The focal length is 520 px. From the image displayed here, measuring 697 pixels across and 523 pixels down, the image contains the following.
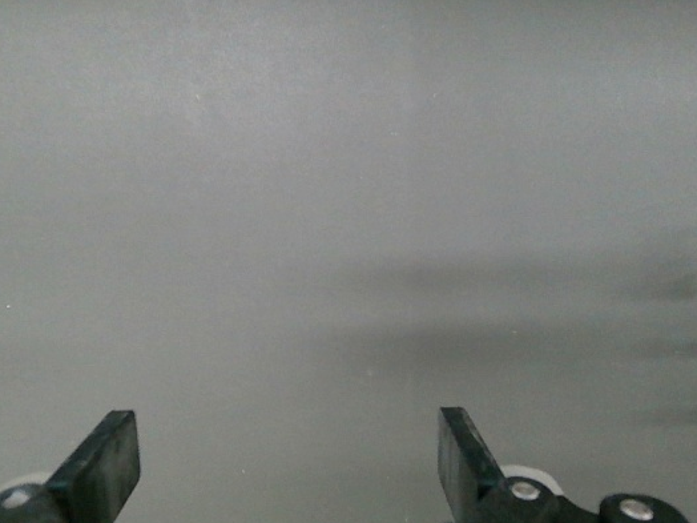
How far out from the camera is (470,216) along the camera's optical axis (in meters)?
0.522

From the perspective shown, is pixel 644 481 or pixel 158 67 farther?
pixel 644 481

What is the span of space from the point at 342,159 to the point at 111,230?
24.7 centimetres

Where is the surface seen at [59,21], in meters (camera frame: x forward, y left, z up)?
(0.470, 0.277, 0.229)

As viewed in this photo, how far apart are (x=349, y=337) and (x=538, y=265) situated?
0.679 feet

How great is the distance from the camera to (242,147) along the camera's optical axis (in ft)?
1.642

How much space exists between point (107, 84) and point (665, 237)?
57.7 cm

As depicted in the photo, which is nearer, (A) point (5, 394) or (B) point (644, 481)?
(A) point (5, 394)

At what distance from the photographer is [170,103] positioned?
49.0 cm

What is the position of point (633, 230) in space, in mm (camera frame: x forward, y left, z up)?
(531, -287, 31)

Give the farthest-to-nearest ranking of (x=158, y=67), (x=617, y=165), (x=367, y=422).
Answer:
(x=367, y=422), (x=617, y=165), (x=158, y=67)

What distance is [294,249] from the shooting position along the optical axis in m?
0.523

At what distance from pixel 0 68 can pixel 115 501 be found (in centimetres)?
50.8

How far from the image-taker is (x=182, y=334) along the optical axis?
540 mm

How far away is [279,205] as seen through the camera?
20.22 inches

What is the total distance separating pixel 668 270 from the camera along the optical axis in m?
0.542

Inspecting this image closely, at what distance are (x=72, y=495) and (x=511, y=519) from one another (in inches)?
3.69

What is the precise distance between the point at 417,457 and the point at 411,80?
398 millimetres

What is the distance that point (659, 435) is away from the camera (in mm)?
581

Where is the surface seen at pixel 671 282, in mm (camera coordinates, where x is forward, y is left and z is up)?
(545, -331, -22)

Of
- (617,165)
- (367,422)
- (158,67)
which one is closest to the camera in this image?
(158,67)

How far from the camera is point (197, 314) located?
0.535 metres

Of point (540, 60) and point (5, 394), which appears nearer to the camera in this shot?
point (540, 60)
